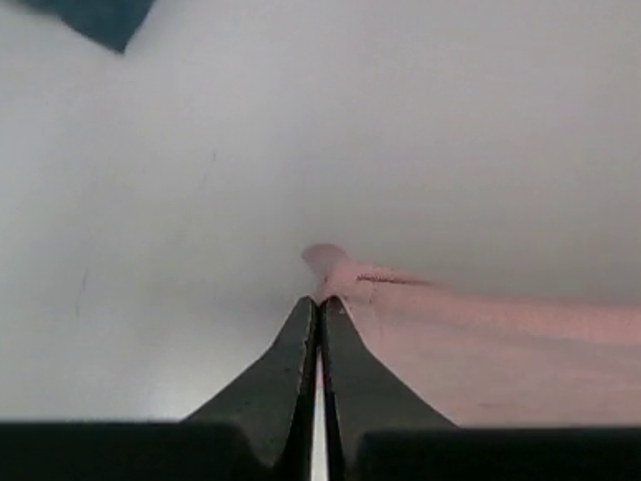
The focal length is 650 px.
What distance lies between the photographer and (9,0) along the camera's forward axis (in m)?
0.506

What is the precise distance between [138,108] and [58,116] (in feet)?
0.196

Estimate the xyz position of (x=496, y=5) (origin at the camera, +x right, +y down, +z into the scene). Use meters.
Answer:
(0.181, -0.241, 0.659)

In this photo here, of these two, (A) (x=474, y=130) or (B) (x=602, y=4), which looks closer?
(A) (x=474, y=130)

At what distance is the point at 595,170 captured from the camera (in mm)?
634

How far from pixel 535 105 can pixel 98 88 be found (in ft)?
1.340

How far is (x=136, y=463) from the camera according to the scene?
3.4 centimetres

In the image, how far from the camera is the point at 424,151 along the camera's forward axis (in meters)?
0.580

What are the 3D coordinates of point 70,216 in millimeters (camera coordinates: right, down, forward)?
(-183, -18, 474)

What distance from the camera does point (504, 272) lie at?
0.568m

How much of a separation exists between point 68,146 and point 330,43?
24.6 centimetres

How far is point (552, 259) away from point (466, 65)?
0.203m

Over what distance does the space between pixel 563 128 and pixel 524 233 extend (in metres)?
0.129

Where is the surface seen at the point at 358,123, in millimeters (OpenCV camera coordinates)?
(34, -103, 569)

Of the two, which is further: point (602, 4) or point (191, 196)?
point (602, 4)

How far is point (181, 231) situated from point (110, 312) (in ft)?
0.262

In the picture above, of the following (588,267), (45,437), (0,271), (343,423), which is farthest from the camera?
(588,267)

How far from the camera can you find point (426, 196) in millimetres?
567

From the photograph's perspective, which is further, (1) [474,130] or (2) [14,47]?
(1) [474,130]

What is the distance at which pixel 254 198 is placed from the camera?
1.704 ft

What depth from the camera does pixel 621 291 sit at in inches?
23.67

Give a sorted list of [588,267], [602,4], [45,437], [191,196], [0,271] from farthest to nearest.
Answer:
[602,4] > [588,267] > [191,196] > [0,271] > [45,437]

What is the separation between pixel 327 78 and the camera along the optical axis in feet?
1.877
